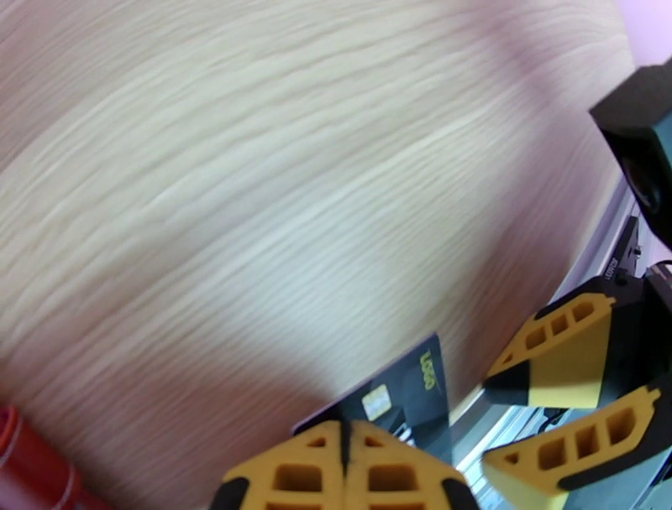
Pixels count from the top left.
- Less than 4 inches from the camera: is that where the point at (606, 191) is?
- no
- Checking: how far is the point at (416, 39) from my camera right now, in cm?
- 7.8 centimetres
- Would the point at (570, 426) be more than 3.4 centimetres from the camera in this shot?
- yes
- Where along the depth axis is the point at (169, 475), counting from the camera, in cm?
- 7.0 centimetres
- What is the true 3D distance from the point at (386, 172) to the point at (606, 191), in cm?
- 19.8 centimetres
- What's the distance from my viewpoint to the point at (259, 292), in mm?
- 73 millimetres
